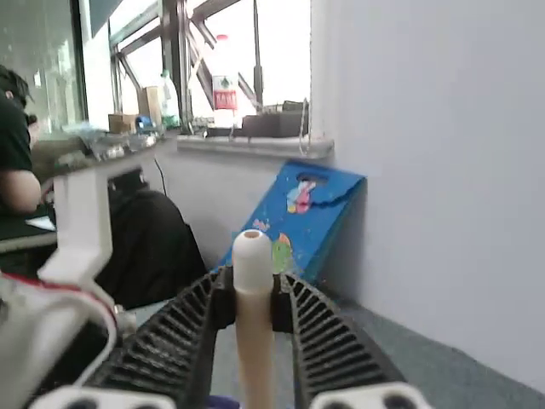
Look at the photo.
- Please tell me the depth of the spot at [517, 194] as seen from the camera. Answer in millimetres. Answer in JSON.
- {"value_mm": 437}
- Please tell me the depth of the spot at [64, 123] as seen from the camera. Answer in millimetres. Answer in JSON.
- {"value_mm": 2563}
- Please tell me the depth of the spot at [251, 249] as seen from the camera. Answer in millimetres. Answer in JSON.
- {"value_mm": 118}
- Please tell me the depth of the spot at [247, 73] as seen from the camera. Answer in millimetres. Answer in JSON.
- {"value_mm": 1021}
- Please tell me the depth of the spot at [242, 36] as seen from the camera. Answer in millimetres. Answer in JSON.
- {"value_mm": 1040}
